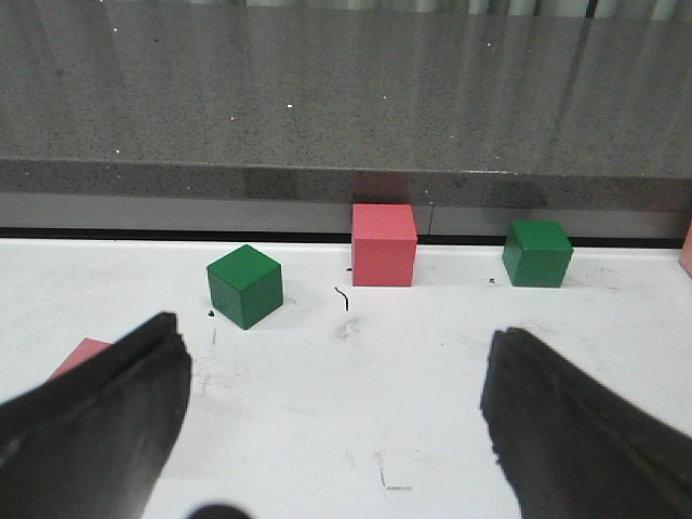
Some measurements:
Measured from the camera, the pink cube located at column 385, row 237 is 495 mm away.
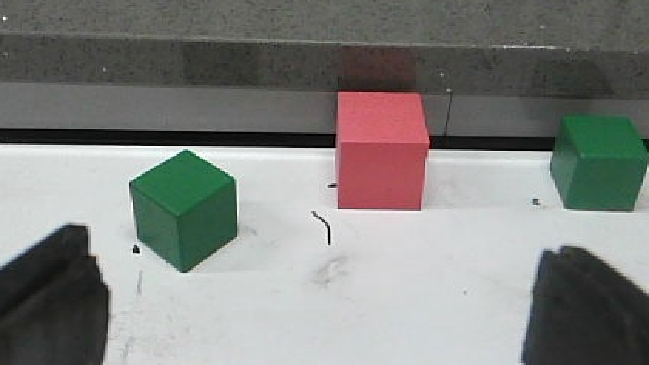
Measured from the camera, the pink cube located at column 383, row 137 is 500 mm away.
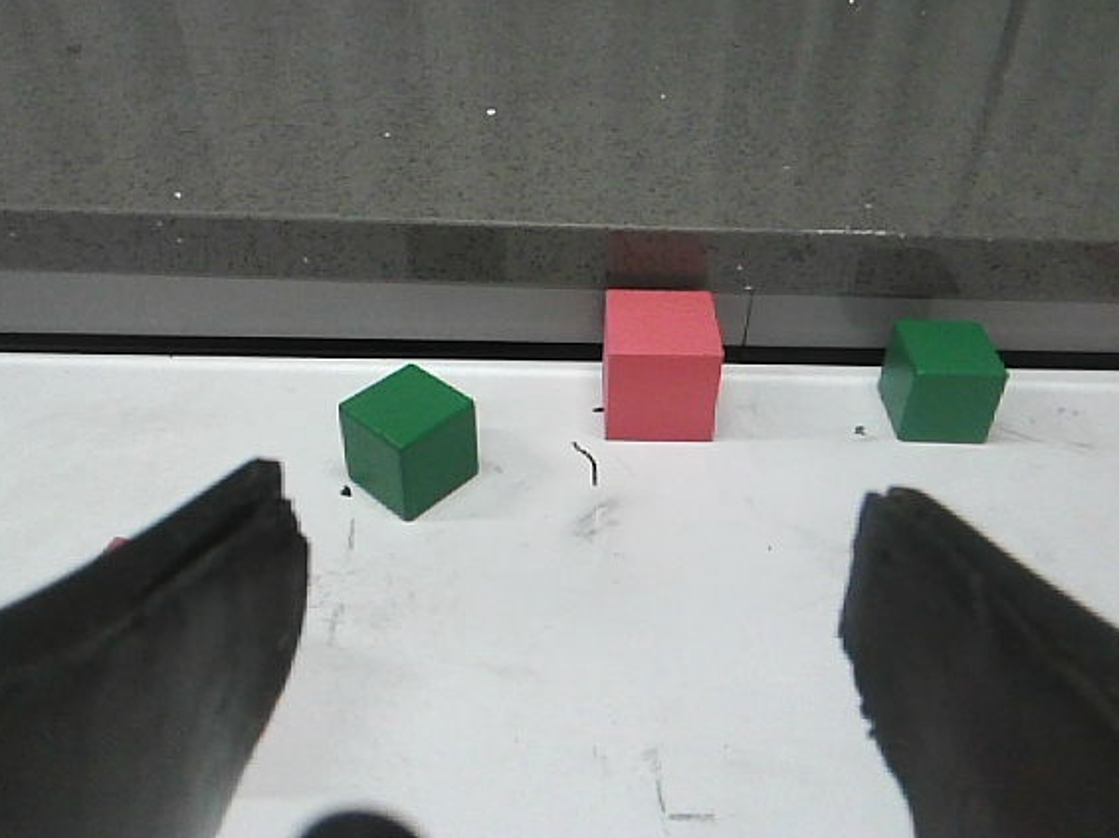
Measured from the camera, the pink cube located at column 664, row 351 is 497 mm away.
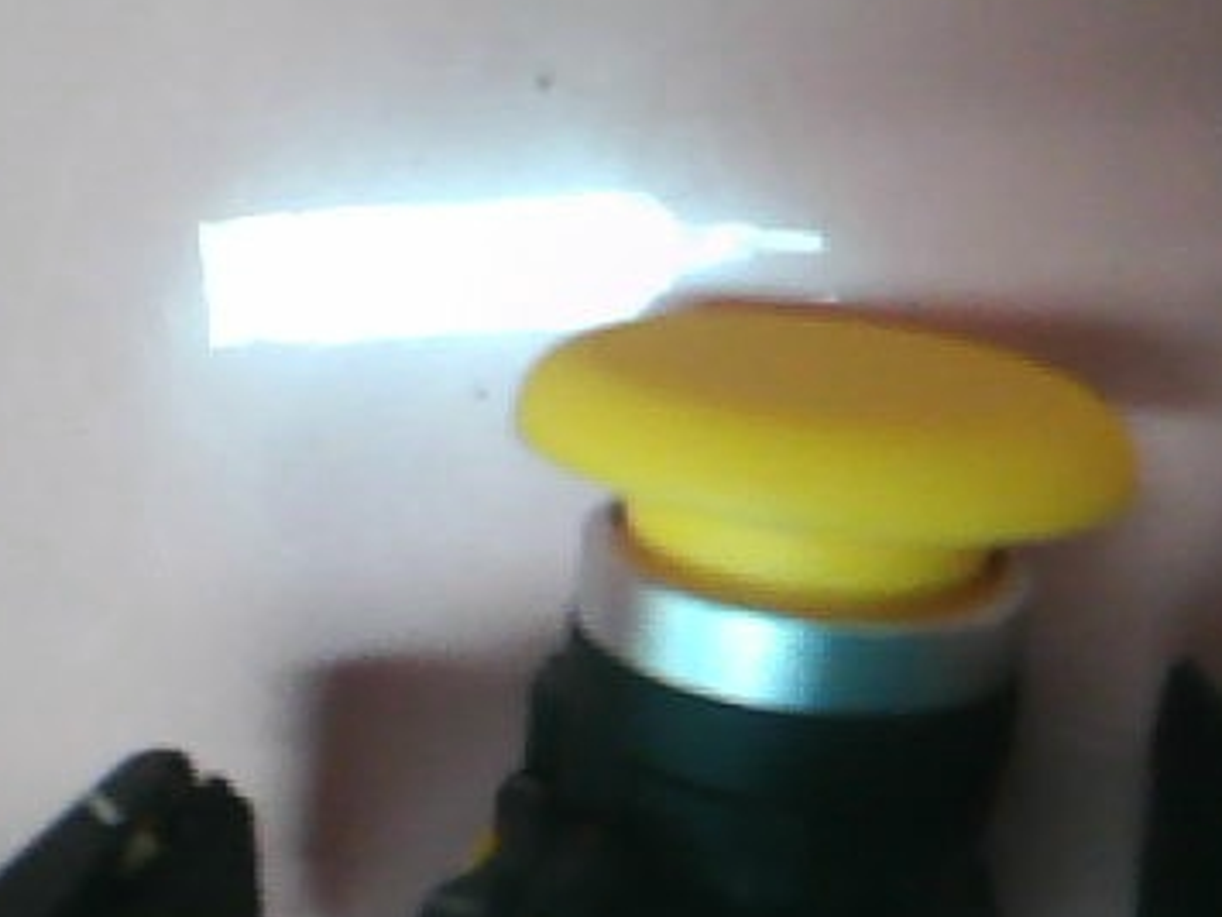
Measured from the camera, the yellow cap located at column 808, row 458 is 94 mm away.
